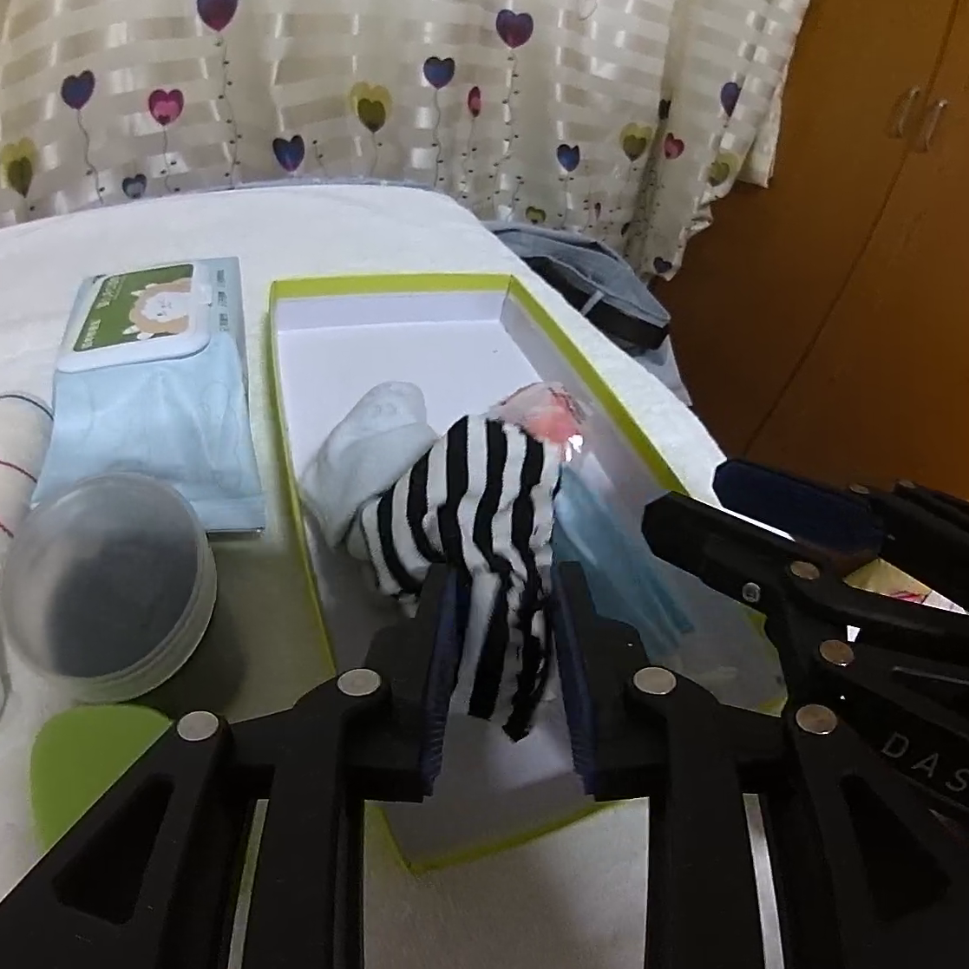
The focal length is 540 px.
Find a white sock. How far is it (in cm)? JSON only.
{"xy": [372, 441], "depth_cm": 17.5}
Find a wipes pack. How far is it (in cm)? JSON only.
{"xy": [155, 311], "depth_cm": 17.3}
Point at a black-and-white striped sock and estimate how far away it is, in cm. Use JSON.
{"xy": [476, 511], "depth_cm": 13.7}
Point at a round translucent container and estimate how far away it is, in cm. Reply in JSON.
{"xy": [112, 580], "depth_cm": 11.2}
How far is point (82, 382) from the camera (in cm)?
14.2
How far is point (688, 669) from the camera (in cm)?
19.0
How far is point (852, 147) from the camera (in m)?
0.65
